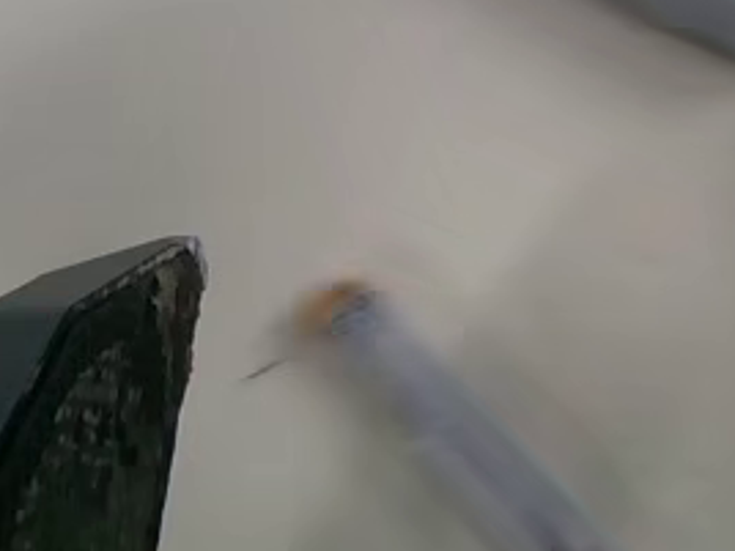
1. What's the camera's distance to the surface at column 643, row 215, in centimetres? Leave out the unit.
18
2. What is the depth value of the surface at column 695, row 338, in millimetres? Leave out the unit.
170
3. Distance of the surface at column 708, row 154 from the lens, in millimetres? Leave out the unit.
182
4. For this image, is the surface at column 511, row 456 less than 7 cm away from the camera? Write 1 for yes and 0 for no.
0
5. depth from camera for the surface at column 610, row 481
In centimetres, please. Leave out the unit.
16
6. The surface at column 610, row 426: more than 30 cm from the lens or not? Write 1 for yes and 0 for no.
0
